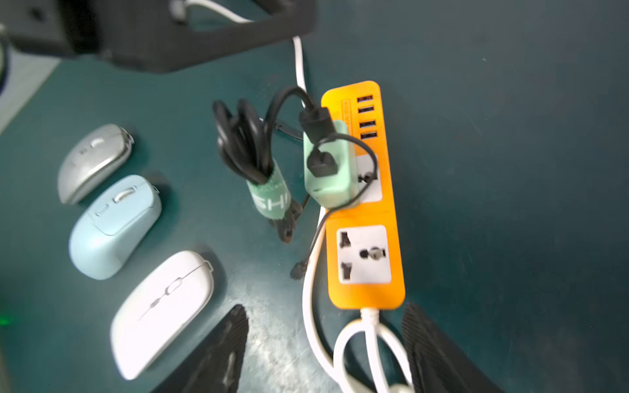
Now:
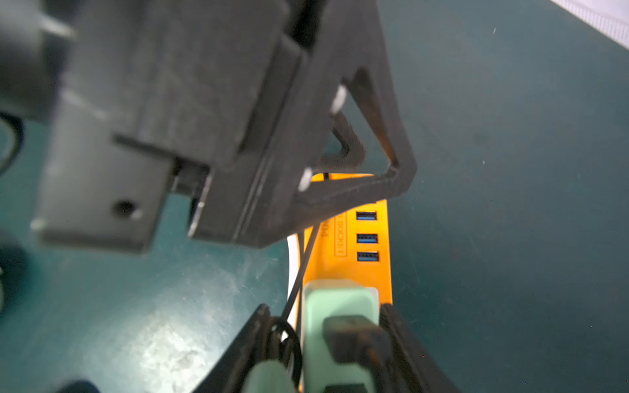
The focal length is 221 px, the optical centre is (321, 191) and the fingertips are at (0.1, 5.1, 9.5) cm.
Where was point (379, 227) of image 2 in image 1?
[376, 114]
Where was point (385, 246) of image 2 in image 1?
[381, 127]
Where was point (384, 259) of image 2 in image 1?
[381, 135]
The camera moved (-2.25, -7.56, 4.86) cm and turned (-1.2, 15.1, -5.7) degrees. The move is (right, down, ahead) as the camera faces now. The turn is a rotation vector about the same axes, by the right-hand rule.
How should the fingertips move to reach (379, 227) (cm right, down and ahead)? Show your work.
In image 1: (376, 114)
Lens distortion: small, but non-square pixels can throw off triangulation
Depth by eye ~ 12.1 cm
Right of the camera ~ 3.2 cm
Down from the camera ~ 1.8 cm
From the fingertips = (right, down, depth) - fingertips = (3.2, 1.8, 12.1) - (0.1, 5.1, 9.5) = (3.1, -3.3, 2.6) cm
Is that point where the fingertips would close? no
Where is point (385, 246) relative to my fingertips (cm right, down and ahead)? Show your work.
In image 1: (381, 127)
Lens distortion: small
Without the rotation = (381, 127) rotated by (1.2, -15.1, 5.7) degrees = (328, 128)
Parallax in y = 128 - 246 = -118 px
Pixels from centre = 128 - 191 = -63 px
Depth = (focal length * move down - pixels from centre * move ahead) / parallax = (221 * (-7.56) - (-63) * 4.86) / (-118) = (-1670.76 - (-306.18)) / (-118) = -1364.58 / (-118) = 11.6 cm
Right of the camera ~ 3.3 cm
Down from the camera ~ 2.7 cm
From the fingertips = (right, down, depth) - fingertips = (3.3, 2.7, 11.6) - (0.1, 5.1, 9.5) = (3.2, -2.4, 2.1) cm
Is that point where the fingertips would close? no
